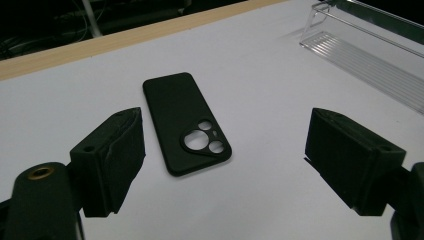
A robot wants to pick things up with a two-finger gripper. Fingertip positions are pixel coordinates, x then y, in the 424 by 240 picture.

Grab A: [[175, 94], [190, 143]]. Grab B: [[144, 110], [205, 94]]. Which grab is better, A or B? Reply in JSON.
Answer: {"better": "B", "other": "too_narrow"}

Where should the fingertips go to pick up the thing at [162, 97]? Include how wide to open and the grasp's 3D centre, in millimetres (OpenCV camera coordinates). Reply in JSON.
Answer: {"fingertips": [[148, 125], [213, 108]], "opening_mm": 90, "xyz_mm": [-40, -5, 291]}

